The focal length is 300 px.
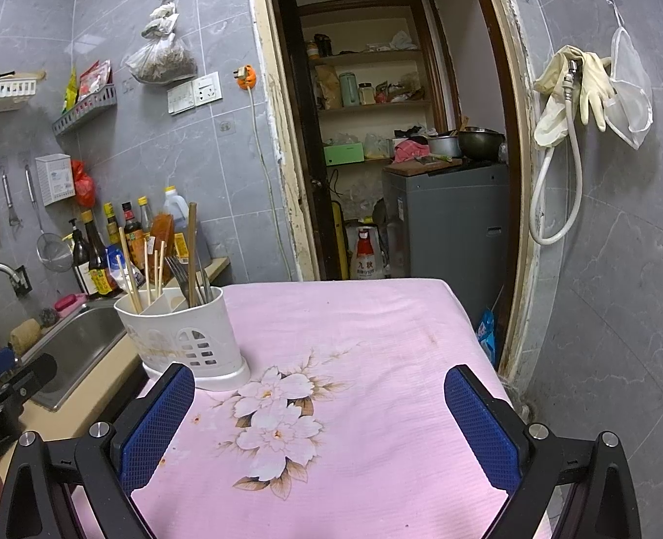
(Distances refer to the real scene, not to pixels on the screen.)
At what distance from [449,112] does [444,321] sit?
5.611ft

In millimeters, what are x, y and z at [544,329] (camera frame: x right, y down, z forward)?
(762, 205, 861)

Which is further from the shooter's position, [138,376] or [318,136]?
[318,136]

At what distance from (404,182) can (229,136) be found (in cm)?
65.9

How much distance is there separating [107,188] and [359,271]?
1.419m

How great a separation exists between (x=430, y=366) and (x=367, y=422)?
11.0cm

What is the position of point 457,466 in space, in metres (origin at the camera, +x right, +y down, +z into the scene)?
(0.117, 0.176, 0.212)

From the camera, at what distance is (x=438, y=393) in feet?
0.986

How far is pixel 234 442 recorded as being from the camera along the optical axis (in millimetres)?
270

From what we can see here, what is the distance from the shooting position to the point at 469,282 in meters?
1.223

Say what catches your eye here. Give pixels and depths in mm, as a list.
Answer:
- pink table (368, 344): 406 mm

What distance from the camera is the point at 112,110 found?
2.229ft

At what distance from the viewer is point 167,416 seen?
7.8cm

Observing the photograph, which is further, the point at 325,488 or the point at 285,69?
the point at 285,69

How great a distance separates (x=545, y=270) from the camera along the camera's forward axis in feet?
2.563

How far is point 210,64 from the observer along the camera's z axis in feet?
2.078

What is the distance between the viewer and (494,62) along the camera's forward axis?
88.4 cm

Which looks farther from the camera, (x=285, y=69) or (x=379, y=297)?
(x=285, y=69)
